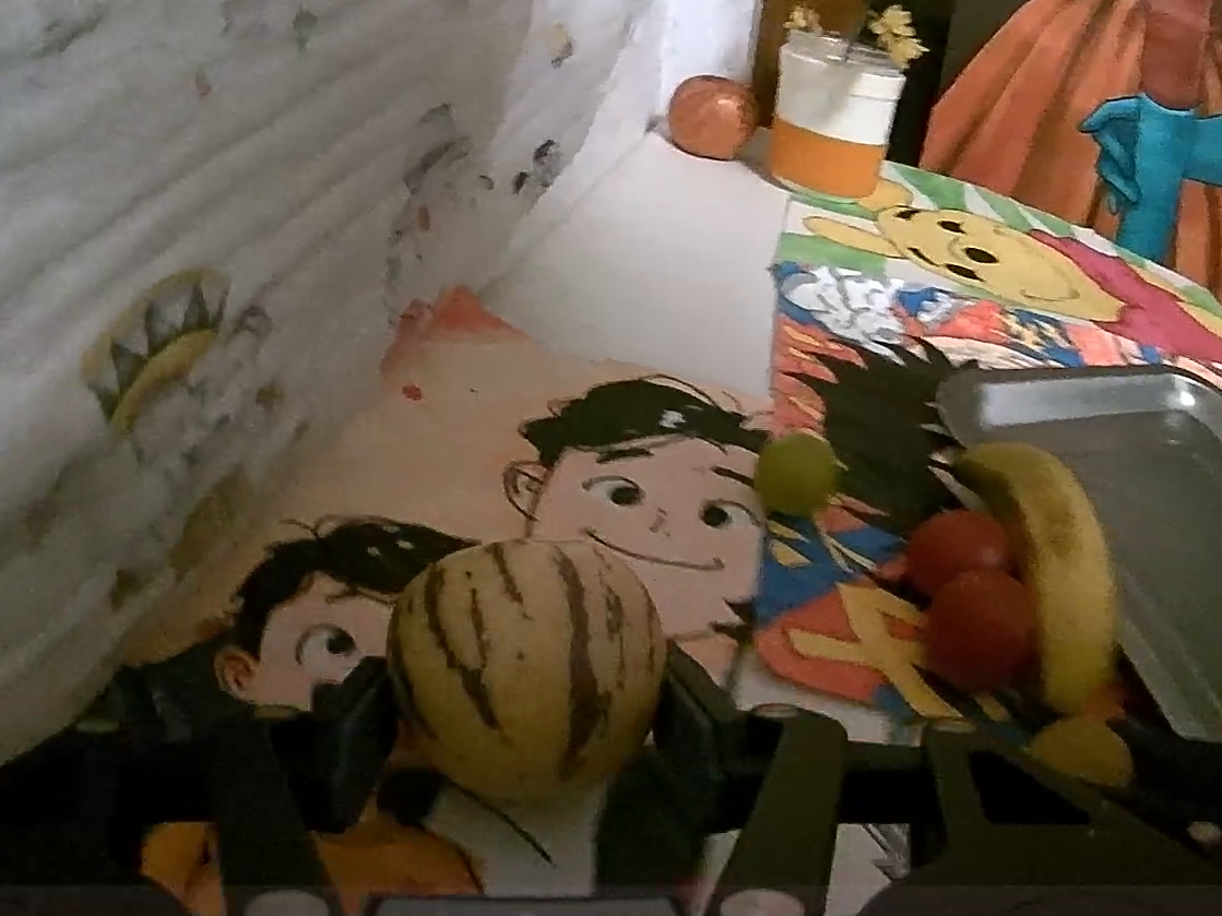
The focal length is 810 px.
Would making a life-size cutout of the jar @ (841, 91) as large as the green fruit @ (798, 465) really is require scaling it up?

no

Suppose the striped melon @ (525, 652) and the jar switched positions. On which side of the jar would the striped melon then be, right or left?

right

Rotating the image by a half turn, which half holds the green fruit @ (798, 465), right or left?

left

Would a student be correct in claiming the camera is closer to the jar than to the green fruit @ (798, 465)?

no

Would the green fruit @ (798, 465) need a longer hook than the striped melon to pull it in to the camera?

yes

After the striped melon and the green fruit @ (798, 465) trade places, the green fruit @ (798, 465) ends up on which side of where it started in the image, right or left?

left

